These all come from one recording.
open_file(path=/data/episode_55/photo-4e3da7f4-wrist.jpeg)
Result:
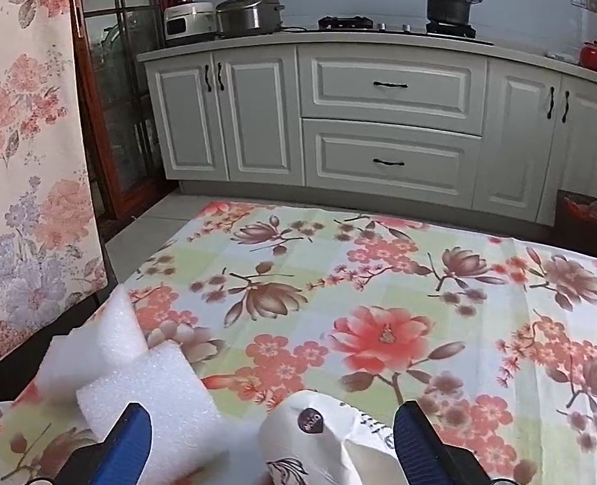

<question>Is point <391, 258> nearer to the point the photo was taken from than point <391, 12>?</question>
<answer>yep</answer>
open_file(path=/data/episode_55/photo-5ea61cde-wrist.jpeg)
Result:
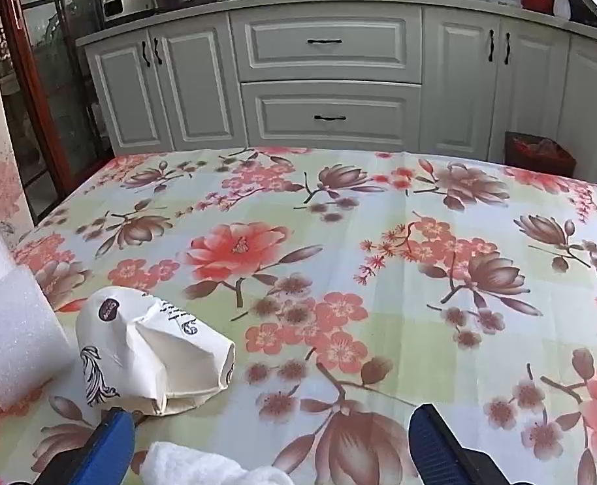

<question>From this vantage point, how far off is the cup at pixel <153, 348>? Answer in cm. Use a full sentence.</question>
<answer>The cup at pixel <153, 348> sits 17.6 centimeters from the camera.</answer>
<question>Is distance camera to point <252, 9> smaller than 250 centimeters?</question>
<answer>yep</answer>
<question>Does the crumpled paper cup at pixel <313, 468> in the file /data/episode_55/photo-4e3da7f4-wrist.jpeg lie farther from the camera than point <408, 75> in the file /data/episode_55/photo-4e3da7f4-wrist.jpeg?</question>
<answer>nope</answer>
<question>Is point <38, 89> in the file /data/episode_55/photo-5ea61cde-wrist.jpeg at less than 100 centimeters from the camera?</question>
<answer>nope</answer>
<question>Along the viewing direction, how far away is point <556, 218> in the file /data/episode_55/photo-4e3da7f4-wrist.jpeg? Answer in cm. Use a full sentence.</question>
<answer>Point <556, 218> in the file /data/episode_55/photo-4e3da7f4-wrist.jpeg is at a depth of 136.5 centimeters.</answer>
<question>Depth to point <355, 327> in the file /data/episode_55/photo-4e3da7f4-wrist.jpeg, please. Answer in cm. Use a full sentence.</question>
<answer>From the look of it, point <355, 327> in the file /data/episode_55/photo-4e3da7f4-wrist.jpeg is 30.7 centimeters from the camera.</answer>
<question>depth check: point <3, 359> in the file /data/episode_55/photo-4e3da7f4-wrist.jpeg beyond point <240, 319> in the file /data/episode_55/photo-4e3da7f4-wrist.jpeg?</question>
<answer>yep</answer>
